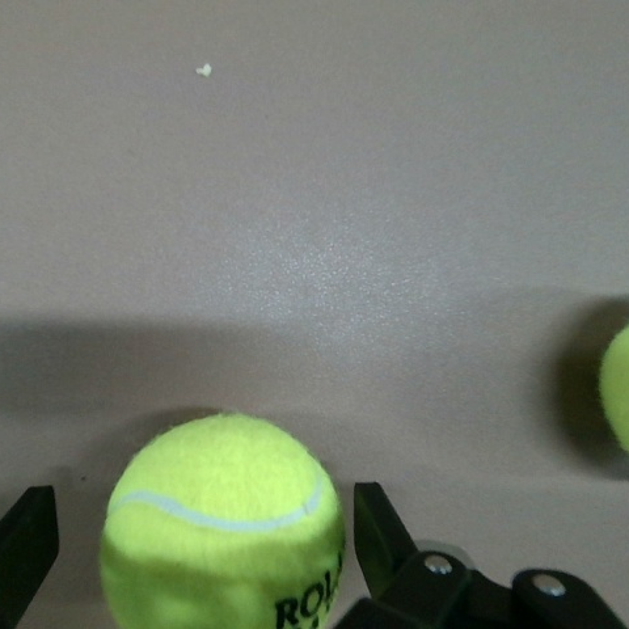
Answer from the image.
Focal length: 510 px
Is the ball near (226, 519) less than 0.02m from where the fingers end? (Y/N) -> N
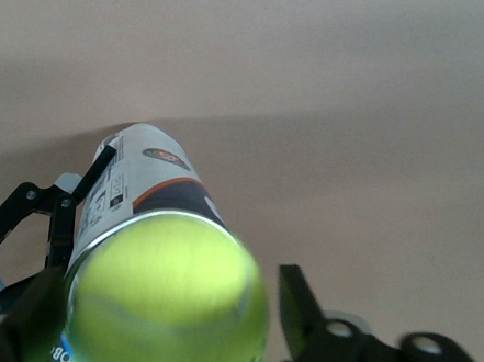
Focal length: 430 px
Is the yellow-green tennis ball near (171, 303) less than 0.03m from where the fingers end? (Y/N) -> Y
